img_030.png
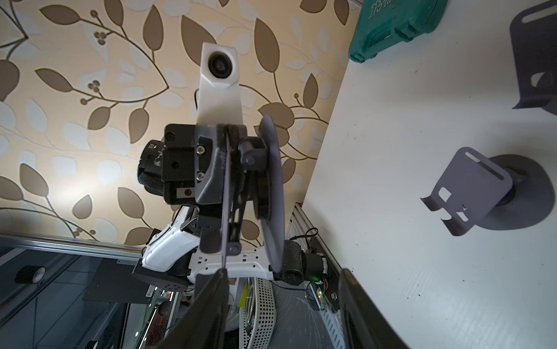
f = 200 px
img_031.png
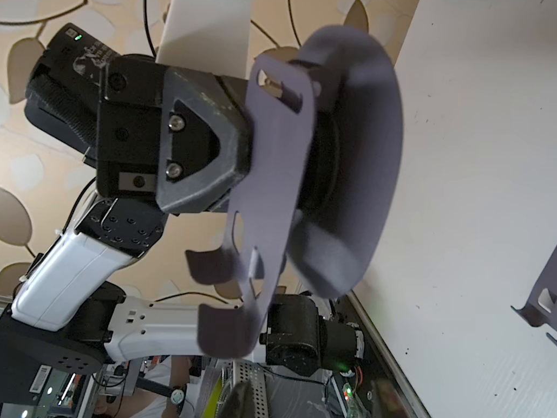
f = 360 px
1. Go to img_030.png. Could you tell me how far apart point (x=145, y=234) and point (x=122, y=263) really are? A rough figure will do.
approximately 18 centimeters
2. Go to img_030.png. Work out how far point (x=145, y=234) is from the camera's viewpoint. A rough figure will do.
approximately 73 centimeters
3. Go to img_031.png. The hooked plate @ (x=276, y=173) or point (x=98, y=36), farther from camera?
point (x=98, y=36)
